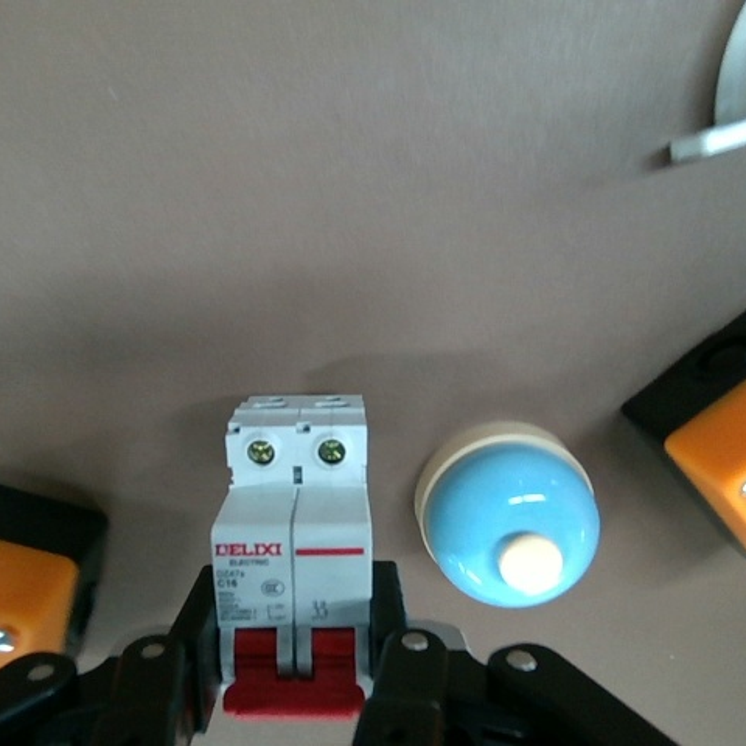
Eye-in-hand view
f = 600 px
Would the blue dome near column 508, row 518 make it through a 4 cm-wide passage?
no

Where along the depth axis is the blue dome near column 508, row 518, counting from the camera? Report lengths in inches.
roughly 7.3 in

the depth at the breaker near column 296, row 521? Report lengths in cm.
roughly 14.2 cm

